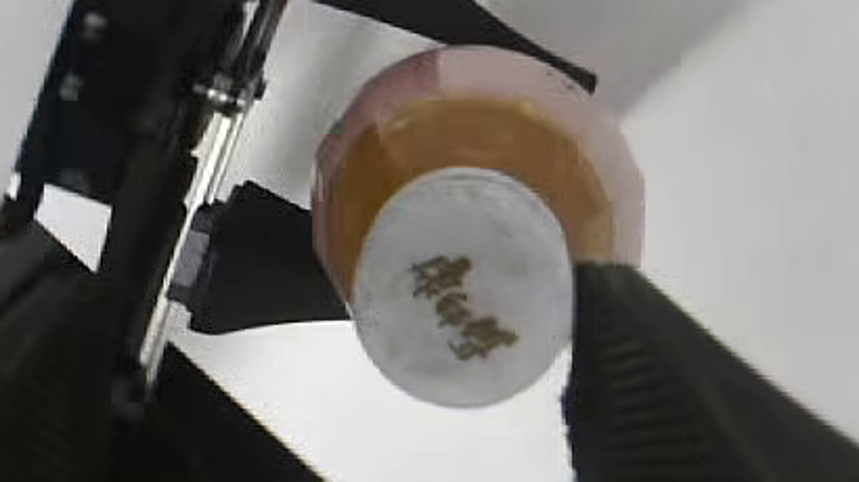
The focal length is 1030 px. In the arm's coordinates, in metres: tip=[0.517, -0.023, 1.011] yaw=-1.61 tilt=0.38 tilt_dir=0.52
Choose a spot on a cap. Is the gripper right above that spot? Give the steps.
Cap: pixel (466, 288)
Spot straight below the gripper: (358, 316)
Gap right in the image ≈ 0.014 m
Gap up in the image ≈ 0.005 m
Image right, in the arm's axes = (cos(yaw), sin(yaw)) = (cos(-1.61), sin(-1.61)) = (-0.039, -0.999)
Image up, in the arm's axes = (-sin(yaw), cos(yaw)) = (0.999, -0.039)
Move = gap right * image right + gap up * image up = 0.014 * (-0.039, -0.999) + 0.005 * (0.999, -0.039) = (0.004, -0.014) m
New position = tip + move = (0.517, -0.023) + (0.004, -0.014) = (0.521, -0.037) m
Distance to move = sqrt(0.004^2 + (-0.014)^2) = 0.015 m
Lined up (within 0.02 m)? 0.015 < 0.02, so yes
